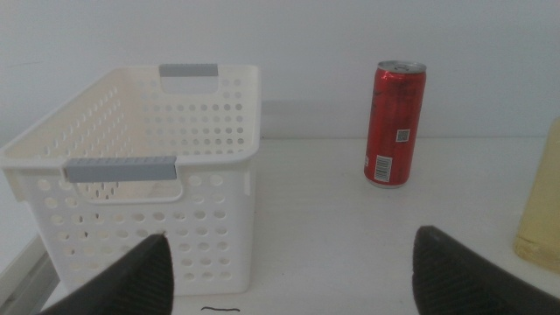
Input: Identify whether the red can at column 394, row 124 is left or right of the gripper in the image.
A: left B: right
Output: B
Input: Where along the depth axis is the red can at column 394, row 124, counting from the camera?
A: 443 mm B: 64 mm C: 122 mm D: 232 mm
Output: A
